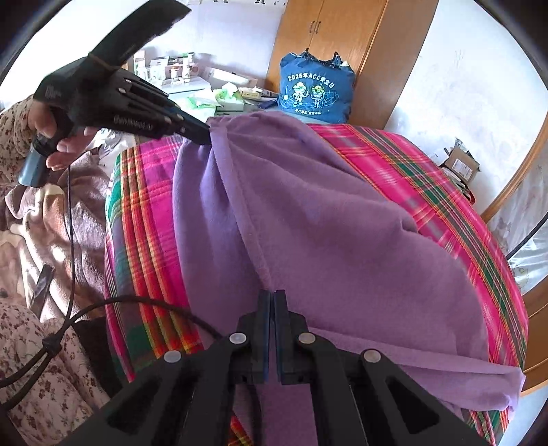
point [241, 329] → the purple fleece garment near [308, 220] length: 11.9 cm.
